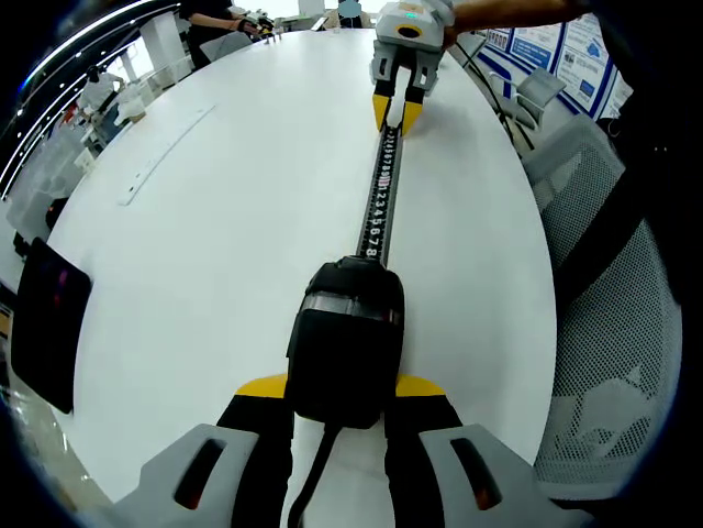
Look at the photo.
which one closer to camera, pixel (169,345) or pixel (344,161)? pixel (169,345)
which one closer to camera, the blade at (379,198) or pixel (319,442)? pixel (319,442)
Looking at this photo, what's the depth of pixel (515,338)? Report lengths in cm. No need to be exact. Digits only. 16
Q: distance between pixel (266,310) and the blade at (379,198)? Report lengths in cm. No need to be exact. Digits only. 14
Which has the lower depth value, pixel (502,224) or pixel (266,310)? pixel (266,310)
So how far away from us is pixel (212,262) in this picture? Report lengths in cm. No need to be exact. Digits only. 19
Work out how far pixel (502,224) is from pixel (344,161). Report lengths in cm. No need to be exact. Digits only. 19
